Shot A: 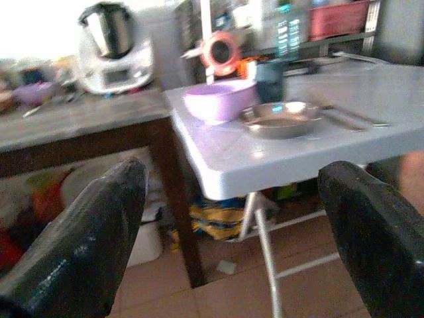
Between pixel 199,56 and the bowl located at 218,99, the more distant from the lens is pixel 199,56.
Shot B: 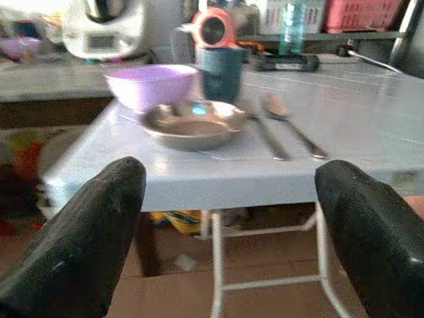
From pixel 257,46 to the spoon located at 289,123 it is 53.4 cm.
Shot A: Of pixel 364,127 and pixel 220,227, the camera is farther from pixel 220,227.
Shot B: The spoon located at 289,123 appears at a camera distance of 39.9 cm.
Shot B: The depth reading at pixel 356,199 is 7.5 cm.
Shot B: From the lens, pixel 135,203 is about 8.9 cm away.
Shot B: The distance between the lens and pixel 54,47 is 108.6 cm.
